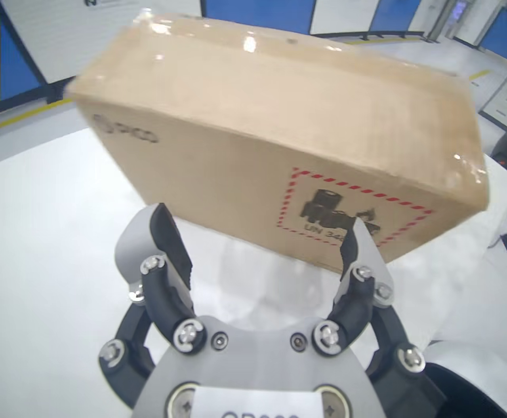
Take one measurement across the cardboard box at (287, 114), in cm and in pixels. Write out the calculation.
True size ≈ 21.6 cm
Edges: (249, 241), (311, 37)
Size in the image = sqrt((311 - 249)^2 + (241 - 37)^2) = 213 px
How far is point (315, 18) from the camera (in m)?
2.291
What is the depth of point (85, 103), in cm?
13.7
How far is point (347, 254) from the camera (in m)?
0.103
